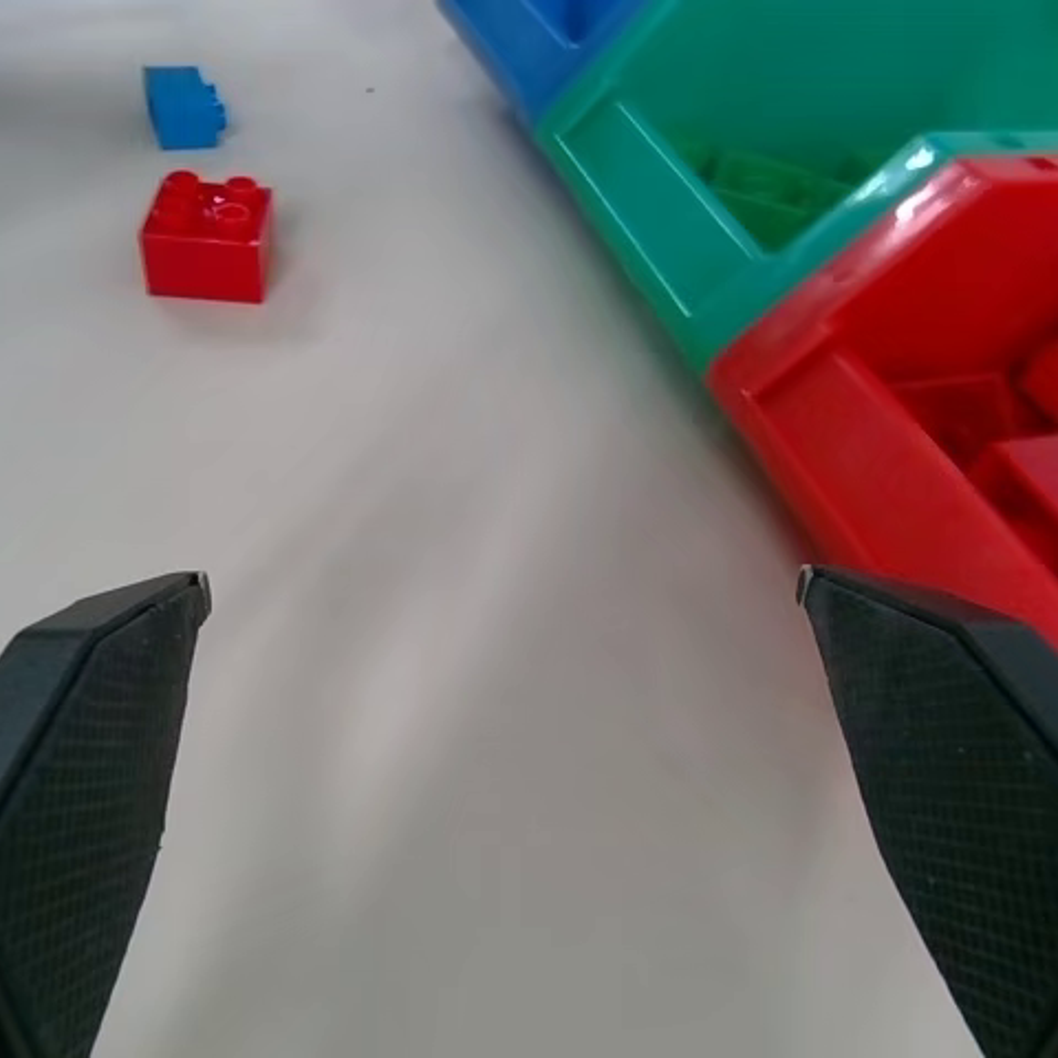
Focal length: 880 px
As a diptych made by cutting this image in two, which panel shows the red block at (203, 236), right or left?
Left.
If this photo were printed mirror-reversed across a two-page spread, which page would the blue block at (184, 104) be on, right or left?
Right.
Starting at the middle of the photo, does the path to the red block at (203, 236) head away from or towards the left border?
Towards.
